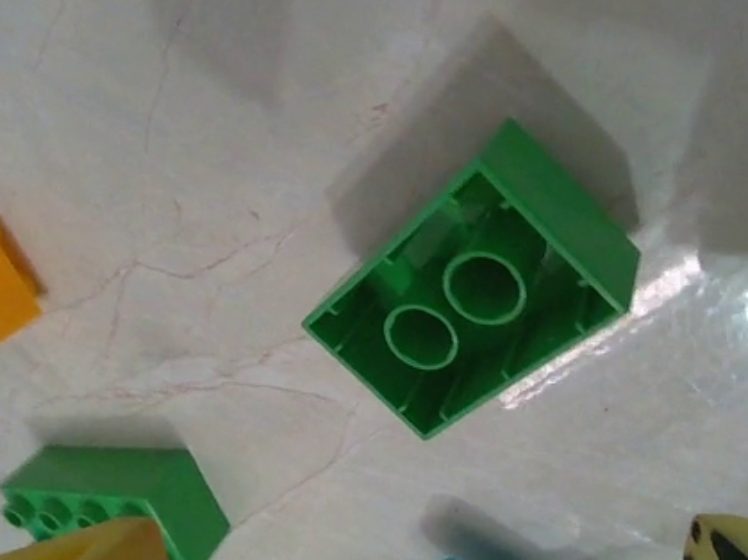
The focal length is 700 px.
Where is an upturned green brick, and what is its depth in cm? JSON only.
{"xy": [475, 277], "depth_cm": 11.7}
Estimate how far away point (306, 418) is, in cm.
17.3
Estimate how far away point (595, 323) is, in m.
0.104
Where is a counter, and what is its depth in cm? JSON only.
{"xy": [115, 38], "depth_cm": 13.6}
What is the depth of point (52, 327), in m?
0.191
